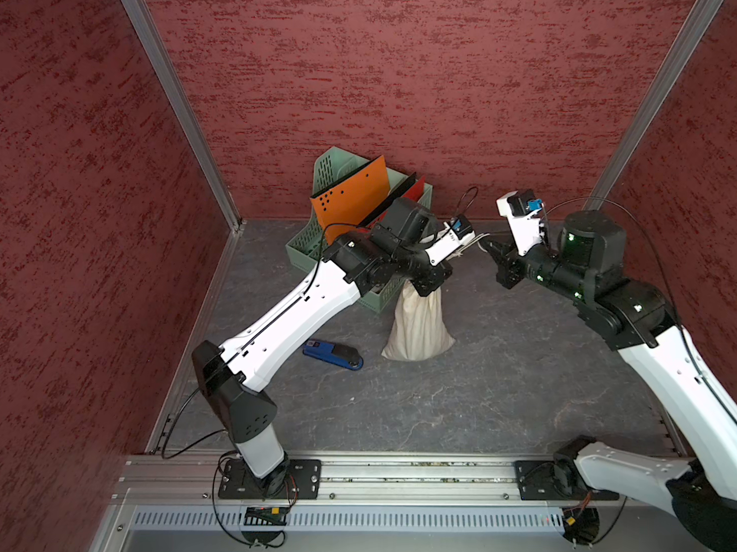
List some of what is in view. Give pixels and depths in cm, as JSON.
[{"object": "blue black stapler", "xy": [348, 357], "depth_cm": 92.4}]
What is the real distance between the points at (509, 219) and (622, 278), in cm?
16.6
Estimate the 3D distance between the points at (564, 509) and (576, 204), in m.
0.877
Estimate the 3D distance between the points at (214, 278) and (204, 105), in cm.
50.6
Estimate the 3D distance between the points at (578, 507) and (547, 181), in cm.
85.5
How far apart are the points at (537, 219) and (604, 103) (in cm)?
64.5
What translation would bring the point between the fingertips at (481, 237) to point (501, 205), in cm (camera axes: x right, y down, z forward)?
0.7, -4.2, -9.5
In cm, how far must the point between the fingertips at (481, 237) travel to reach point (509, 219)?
10.7
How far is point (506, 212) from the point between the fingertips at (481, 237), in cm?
11.1
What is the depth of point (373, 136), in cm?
101.8
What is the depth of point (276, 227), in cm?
121.9
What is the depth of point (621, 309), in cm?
42.8
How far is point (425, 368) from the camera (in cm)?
91.2
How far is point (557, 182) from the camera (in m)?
1.150
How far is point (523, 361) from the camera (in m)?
0.928
